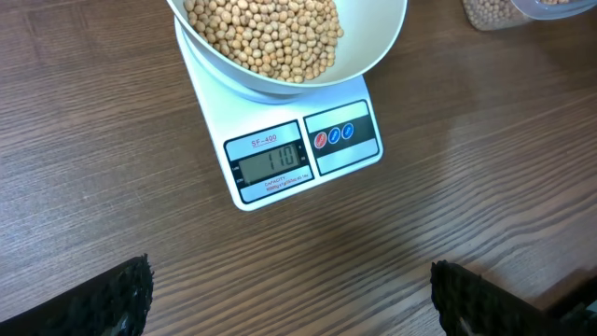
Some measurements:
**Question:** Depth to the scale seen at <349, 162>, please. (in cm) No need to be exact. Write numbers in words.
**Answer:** Twenty-eight centimetres

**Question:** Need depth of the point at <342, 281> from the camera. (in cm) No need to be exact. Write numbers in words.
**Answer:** Twenty-nine centimetres

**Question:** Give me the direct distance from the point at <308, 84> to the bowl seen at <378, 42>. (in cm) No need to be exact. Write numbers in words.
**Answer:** Seven centimetres

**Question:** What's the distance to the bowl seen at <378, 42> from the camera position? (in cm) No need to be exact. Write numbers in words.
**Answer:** Twenty-one centimetres

